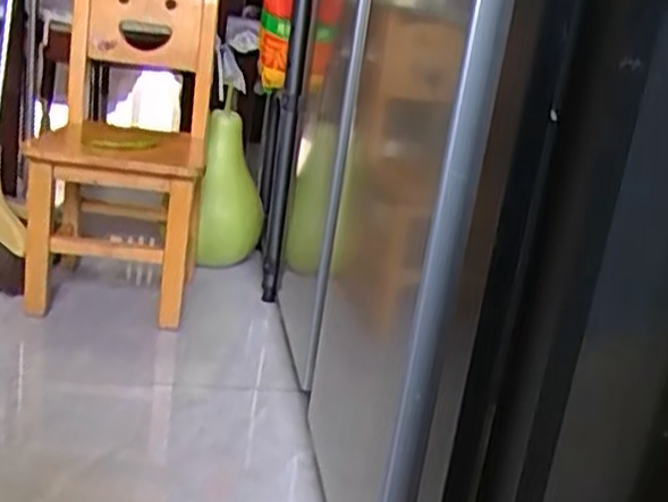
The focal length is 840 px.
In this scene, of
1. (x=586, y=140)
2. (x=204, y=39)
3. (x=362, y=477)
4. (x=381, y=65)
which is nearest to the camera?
(x=586, y=140)

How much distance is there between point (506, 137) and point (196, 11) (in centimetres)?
95.8

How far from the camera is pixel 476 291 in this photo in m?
0.607

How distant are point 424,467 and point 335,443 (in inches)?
25.86

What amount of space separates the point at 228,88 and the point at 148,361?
60.9 centimetres

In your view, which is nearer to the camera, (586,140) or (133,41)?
(586,140)

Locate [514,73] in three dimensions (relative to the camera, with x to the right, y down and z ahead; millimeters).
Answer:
(119, -117, 553)

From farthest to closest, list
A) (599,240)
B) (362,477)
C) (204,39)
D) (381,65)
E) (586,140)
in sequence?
1. (381,65)
2. (204,39)
3. (362,477)
4. (599,240)
5. (586,140)

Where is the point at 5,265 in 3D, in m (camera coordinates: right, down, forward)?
(-0.563, 0.024, 1.437)

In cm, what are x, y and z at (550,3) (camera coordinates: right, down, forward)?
(14.3, -16.2, 55.0)

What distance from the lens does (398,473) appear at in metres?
0.695

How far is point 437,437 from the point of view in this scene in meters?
0.653

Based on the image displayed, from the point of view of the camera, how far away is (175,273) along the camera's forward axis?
4.655ft

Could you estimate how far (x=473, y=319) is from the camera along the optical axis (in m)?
0.613

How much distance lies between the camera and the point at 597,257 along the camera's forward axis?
1.835 feet

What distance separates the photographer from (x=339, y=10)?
131.7cm

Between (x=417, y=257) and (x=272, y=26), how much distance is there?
45.0 cm

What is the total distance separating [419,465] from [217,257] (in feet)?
3.474

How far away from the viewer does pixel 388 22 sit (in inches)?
60.62

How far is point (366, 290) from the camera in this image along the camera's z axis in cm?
155.3

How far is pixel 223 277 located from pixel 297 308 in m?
0.351

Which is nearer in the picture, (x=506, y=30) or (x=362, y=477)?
(x=506, y=30)

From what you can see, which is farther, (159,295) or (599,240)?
(159,295)
